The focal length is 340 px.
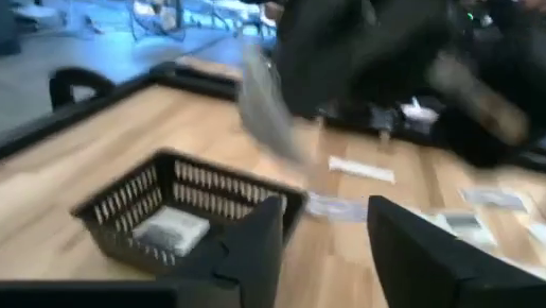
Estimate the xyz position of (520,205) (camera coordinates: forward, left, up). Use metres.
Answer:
(0.422, -0.321, -0.067)

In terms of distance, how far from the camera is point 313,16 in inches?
4.90

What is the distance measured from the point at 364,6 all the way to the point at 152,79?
0.562 m

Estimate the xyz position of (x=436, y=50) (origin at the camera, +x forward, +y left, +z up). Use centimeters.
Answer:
(14.0, -6.9, 4.4)

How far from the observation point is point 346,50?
0.137 m

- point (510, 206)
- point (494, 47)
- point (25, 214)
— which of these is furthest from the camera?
point (510, 206)

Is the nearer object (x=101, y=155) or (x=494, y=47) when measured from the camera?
(x=494, y=47)

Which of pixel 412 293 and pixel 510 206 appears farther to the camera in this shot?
pixel 510 206

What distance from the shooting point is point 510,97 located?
0.430 ft

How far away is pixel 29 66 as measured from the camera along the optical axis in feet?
10.071

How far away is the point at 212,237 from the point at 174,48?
4.099 metres

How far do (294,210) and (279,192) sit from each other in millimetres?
22

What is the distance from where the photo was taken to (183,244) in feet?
0.999

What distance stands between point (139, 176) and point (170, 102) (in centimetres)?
28.6

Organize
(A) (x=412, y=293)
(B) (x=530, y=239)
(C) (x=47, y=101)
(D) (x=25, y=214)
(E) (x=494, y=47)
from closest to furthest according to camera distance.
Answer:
(A) (x=412, y=293), (E) (x=494, y=47), (D) (x=25, y=214), (B) (x=530, y=239), (C) (x=47, y=101)

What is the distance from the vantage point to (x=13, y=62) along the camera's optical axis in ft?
10.238

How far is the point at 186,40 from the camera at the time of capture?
14.273 feet

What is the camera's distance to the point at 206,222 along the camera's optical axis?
0.332m

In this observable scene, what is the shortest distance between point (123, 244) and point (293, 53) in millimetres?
202

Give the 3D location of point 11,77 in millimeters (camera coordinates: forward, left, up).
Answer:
(2844, 2075, 611)

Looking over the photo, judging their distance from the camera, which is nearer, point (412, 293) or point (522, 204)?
point (412, 293)

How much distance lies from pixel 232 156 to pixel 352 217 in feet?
0.572

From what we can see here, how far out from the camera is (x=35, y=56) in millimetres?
3292
